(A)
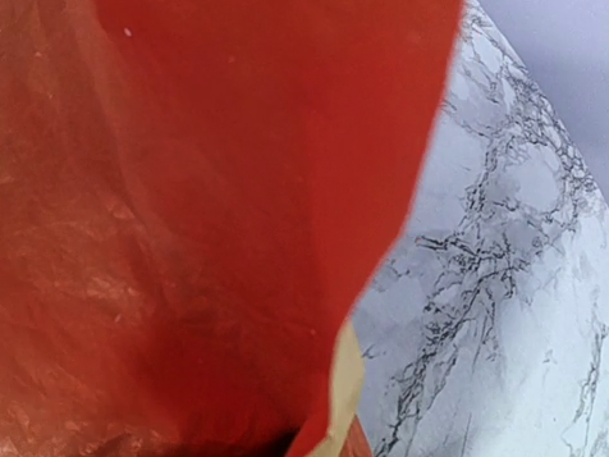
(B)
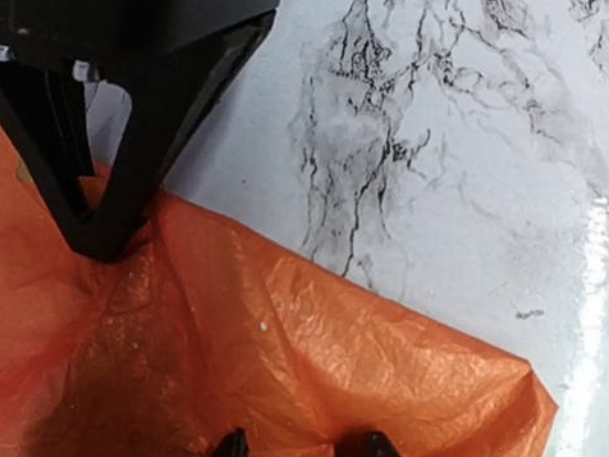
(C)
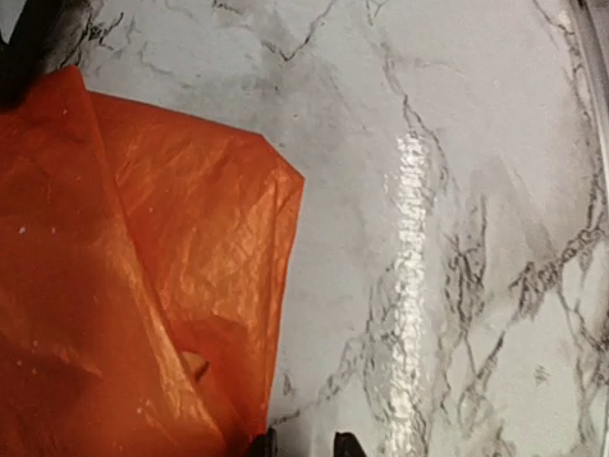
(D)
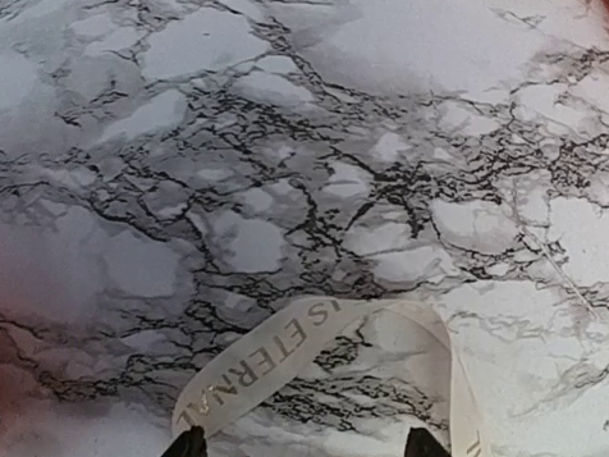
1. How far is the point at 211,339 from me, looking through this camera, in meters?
About 0.154 meters.
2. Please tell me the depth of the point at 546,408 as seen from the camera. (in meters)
About 0.153 meters.
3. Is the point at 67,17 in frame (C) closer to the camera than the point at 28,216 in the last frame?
Yes.
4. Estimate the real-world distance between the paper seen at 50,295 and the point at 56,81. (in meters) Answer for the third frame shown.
About 0.063 meters.
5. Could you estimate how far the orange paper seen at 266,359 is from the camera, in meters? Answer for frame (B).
About 0.093 meters.
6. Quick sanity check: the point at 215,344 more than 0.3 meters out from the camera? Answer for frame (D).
No.
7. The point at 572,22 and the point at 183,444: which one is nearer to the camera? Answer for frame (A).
The point at 183,444.
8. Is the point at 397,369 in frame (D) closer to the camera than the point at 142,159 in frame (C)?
No.
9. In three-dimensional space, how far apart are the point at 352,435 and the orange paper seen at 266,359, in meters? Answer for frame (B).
About 0.027 meters.
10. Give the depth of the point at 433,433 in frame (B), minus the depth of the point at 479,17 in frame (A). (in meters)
-0.265 meters.
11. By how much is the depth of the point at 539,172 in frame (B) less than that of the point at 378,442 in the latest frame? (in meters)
0.036 meters.
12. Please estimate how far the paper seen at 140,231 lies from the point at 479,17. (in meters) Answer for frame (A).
About 0.374 meters.
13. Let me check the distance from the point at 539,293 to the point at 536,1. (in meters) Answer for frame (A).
About 0.348 meters.
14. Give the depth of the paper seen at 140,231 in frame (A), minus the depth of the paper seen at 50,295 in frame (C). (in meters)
0.035 meters.
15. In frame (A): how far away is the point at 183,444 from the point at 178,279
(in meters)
About 0.049 meters.
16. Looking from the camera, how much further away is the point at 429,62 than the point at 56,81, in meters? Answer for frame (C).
About 0.030 meters.
